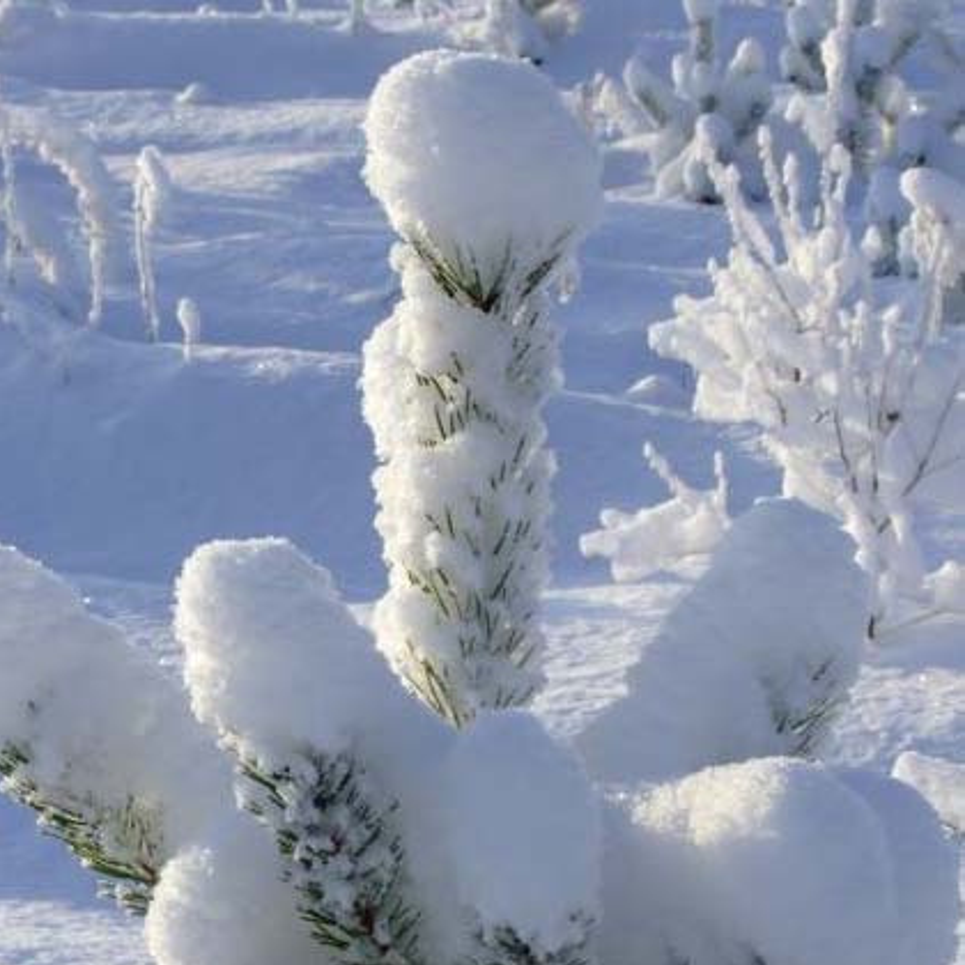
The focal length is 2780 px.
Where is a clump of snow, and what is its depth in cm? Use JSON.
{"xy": [789, 897], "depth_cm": 127.7}
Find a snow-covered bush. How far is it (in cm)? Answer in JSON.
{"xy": [662, 527], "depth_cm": 411.5}
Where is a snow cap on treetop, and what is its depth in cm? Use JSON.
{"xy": [481, 157], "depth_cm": 140.1}
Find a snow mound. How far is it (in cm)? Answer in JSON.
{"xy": [58, 688], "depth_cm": 138.7}
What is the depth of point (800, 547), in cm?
147.1
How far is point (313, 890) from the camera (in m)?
1.325
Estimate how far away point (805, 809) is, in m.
1.281
